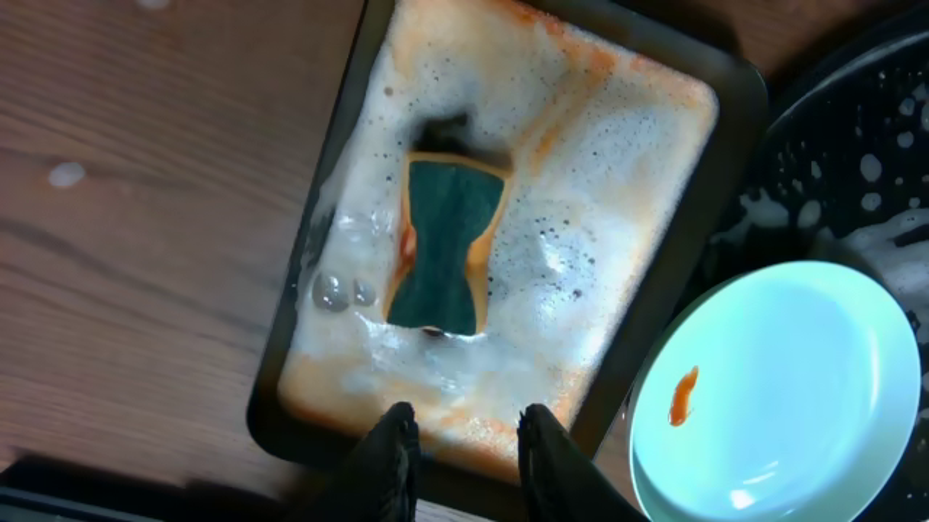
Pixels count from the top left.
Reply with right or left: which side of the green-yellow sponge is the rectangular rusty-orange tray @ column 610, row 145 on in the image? Right.
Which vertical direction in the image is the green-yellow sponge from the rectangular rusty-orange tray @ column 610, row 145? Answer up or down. Down.
